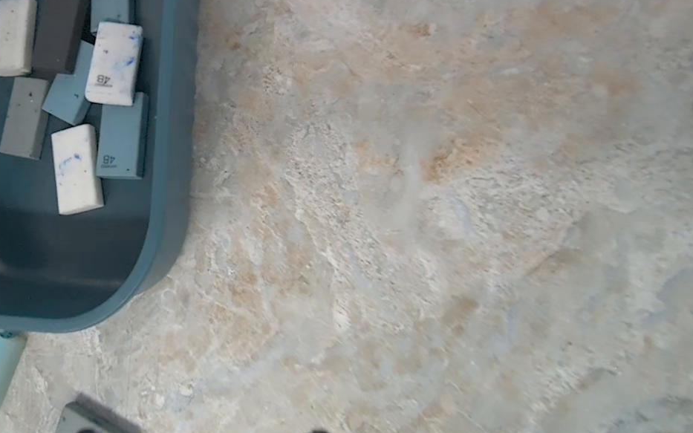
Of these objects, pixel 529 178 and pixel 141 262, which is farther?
pixel 529 178

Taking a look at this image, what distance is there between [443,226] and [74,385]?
0.21m

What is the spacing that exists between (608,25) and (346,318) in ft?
0.55

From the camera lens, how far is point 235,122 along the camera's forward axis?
10.20 inches

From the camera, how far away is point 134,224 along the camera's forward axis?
253mm

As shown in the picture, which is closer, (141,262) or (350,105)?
(141,262)

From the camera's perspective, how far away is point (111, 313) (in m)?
0.19

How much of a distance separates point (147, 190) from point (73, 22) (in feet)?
0.32

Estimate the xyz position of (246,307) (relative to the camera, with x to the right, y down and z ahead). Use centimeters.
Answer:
(-5.2, 4.3, 25.2)

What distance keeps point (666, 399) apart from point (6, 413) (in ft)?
1.03

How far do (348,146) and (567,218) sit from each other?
96mm

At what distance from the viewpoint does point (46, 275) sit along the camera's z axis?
0.827ft

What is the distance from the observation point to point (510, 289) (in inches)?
9.78

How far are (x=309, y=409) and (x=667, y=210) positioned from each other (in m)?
0.17

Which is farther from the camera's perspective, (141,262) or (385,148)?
(385,148)

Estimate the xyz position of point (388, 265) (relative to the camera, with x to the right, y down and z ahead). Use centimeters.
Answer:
(1.6, 2.1, 25.1)

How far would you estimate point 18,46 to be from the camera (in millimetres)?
256

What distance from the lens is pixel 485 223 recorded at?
25.1 centimetres

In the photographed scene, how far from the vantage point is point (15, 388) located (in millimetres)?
255

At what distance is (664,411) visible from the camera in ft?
0.80

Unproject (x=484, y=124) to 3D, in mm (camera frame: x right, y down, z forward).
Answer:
(59, -40, 254)
